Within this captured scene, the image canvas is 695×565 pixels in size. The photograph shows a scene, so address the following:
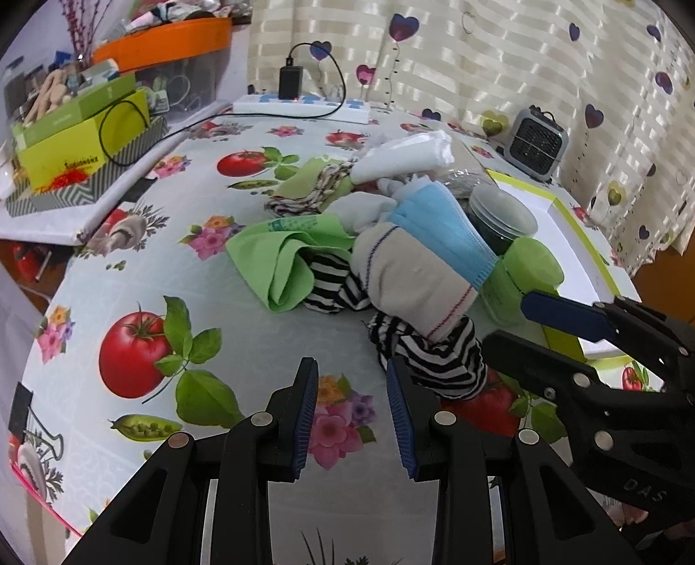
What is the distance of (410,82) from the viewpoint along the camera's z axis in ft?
1.58

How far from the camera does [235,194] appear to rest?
0.879 ft

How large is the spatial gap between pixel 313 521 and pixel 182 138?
1.662 feet

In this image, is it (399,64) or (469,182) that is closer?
(469,182)

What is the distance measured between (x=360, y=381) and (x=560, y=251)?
1.084 ft

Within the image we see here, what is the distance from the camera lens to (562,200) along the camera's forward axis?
0.44m

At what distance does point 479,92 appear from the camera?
47.2cm

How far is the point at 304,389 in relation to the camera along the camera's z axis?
94 millimetres

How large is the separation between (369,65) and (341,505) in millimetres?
683

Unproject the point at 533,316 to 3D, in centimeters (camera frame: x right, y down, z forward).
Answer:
(10.8, 1.9, 13.6)

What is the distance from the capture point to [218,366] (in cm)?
15.8

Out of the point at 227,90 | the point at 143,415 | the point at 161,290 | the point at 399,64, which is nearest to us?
the point at 143,415

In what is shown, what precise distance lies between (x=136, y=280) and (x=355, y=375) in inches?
7.55

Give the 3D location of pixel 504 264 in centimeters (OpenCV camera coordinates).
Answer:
(12.0, -1.5, 19.1)

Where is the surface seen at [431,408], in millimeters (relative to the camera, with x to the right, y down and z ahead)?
(28, 41, 83)

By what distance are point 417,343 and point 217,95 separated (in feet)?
2.33

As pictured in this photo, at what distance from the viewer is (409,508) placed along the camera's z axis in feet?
0.39

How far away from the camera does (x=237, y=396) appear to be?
0.488ft

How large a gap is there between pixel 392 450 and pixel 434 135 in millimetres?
245

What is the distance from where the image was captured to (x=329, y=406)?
15.4 cm

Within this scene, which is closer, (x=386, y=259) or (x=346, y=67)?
(x=386, y=259)

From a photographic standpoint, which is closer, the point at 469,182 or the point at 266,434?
the point at 266,434

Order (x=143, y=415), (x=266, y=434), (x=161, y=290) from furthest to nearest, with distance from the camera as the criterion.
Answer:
(x=161, y=290)
(x=143, y=415)
(x=266, y=434)
